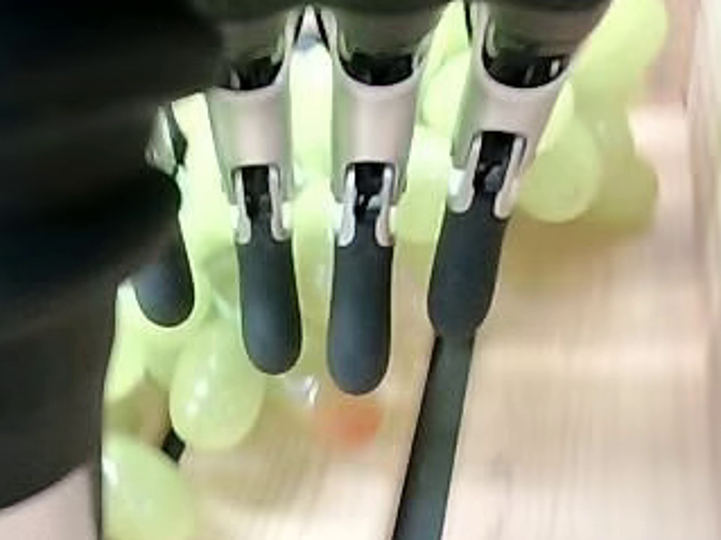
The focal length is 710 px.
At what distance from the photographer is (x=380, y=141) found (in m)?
0.136

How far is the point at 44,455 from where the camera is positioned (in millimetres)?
58

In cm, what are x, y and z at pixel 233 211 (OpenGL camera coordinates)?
(-2.6, 1.2, -14.6)

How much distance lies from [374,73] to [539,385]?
0.339 feet

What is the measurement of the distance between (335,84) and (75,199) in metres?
0.085

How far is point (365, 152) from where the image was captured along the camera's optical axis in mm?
138

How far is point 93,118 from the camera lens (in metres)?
0.049

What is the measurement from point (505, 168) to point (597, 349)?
8.4cm

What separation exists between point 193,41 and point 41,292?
0.021 metres

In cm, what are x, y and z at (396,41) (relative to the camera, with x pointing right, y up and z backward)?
(0.5, 3.4, -11.9)

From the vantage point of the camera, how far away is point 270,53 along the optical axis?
0.125 meters

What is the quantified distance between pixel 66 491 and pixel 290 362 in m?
0.102

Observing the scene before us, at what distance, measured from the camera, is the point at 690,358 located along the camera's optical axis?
197 mm

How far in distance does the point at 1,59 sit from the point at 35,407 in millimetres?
28

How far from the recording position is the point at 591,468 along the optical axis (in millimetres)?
176

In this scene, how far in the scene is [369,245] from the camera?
14.8 cm

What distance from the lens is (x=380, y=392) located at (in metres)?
0.193

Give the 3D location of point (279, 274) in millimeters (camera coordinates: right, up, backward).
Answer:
(-17, -1, -153)
